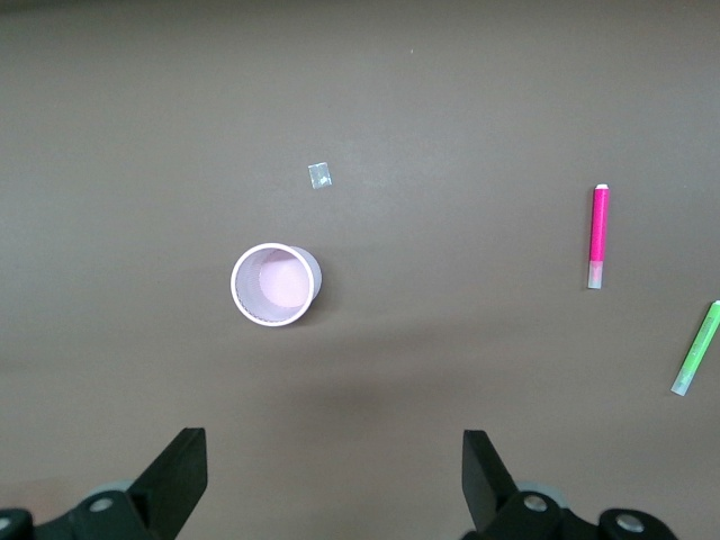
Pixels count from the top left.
<question>How far ahead along the tool axis is the small scrap located at [320, 176] from the TCP?
(a) 39 centimetres
(b) 8 centimetres
(c) 18 centimetres</question>
<answer>(a)</answer>
<question>how far should the hand go to the side and up or down to be in front of the small scrap located at [320, 176]
(a) left: 4 centimetres / down: 15 centimetres
(b) right: 4 centimetres / up: 15 centimetres
(c) left: 4 centimetres / up: 15 centimetres
(d) right: 4 centimetres / down: 15 centimetres</question>
<answer>(c)</answer>
<question>What offset, measured in the gripper's frame, separates the fingertips from the pink cup located at [277, 284]?
(a) right: 10 centimetres / up: 2 centimetres / forward: 39 centimetres
(b) left: 10 centimetres / up: 2 centimetres / forward: 39 centimetres</question>
<answer>(b)</answer>
